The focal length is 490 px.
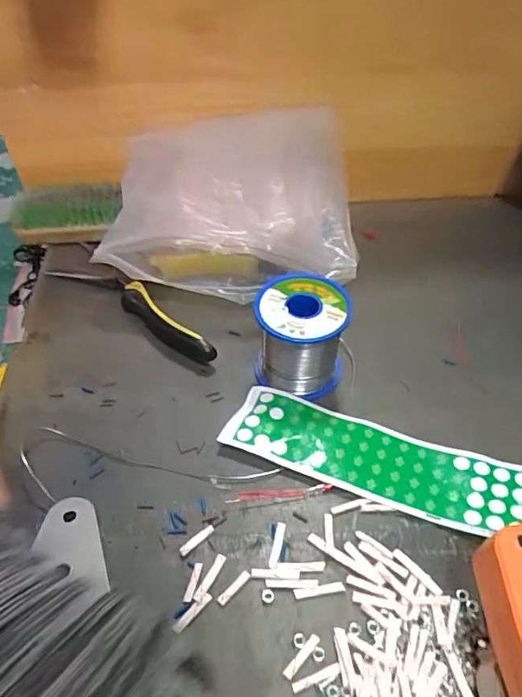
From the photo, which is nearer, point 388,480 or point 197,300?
point 388,480

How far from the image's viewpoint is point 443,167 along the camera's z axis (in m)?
0.55

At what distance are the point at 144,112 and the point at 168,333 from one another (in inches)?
8.43

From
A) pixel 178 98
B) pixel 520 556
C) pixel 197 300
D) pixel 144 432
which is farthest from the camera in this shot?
pixel 178 98

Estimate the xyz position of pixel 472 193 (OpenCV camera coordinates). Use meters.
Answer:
(0.225, -0.157, 0.564)

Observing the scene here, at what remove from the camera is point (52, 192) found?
0.52 meters

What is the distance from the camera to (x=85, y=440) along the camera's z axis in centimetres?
34.4

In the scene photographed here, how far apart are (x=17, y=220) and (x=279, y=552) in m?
0.41

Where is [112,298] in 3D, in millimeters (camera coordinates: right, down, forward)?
(-131, -39, 458)

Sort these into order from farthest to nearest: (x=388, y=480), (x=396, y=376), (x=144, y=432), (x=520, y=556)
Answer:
(x=396, y=376)
(x=144, y=432)
(x=388, y=480)
(x=520, y=556)

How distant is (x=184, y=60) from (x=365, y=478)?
1.311 ft

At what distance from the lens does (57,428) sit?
347 mm

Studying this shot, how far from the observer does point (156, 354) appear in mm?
405

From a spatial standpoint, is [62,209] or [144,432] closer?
[144,432]

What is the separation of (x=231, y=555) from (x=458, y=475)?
161 mm

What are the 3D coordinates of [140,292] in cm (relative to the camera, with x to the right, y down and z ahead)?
(-10.0, -4.2, 42.9)

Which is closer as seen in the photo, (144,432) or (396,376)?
(144,432)

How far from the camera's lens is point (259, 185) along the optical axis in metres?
0.43

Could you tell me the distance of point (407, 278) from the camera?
48.0 cm

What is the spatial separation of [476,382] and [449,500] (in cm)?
11.2

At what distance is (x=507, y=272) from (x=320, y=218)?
19.2 cm

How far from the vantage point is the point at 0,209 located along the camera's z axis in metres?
2.15

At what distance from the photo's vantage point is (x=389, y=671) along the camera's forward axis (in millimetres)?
229
